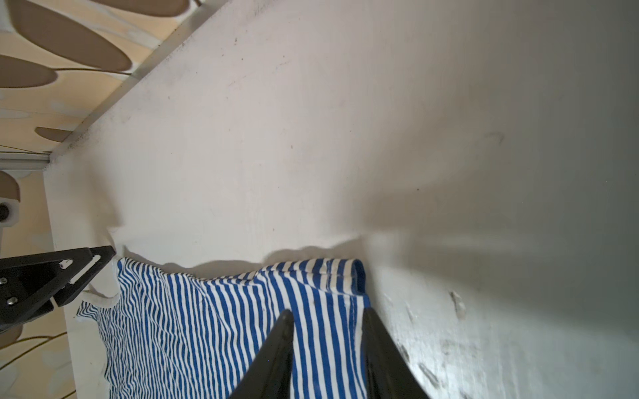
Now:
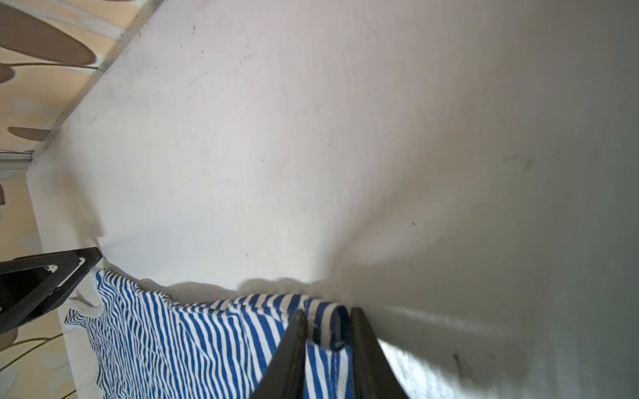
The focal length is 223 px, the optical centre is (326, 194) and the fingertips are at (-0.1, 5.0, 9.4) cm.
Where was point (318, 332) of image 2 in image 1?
[340, 281]
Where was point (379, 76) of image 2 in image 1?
[391, 77]
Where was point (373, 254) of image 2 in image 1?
[385, 217]
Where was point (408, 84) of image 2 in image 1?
[413, 83]
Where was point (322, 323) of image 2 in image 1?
[344, 274]
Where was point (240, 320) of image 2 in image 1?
[265, 287]
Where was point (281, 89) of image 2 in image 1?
[311, 88]
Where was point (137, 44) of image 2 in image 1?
[180, 53]
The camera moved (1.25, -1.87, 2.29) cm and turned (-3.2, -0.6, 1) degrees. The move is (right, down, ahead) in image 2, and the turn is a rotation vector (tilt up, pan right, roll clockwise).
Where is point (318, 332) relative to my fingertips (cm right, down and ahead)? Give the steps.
Same point in image 1: (340, 281)
Lens distortion: small
Corrected for the turn = (340, 281) rotated by (3.2, 0.6, -1) degrees = (343, 267)
Shift in y = 267 − 332 = -65 px
Pixels from centre = 267 − 194 = 73 px
Depth = (focal length × move down − pixels from centre × move ahead) ÷ shift = (223 × (-1.87) − 73 × 2.29) ÷ (-65) = (-417.01 − 167.17) ÷ (-65) = -584.18 ÷ (-65) = 9.0 cm
Right of the camera ≈ -0.3 cm
Down from the camera ≈ 5.2 cm
Offset = (right, down, depth) − fingertips = (-0.3, 5.2, 9.0) − (-0.1, 5.0, 9.4) = (-0.2, 0.2, -0.4) cm
Would the fingertips close on that exact spot? yes
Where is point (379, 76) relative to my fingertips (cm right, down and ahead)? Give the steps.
Same point in image 1: (391, 77)
Lens distortion: small, but non-square pixels can throw off triangulation
Depth ≈ 8.1 cm
Right of the camera ≈ 1.9 cm
Down from the camera ≈ -4.0 cm
Offset = (right, down, depth) − fingertips = (1.9, -4.0, 8.1) − (-0.1, 5.0, 9.4) = (2.0, -9.0, -1.3) cm
Would the fingertips close on that exact spot? no
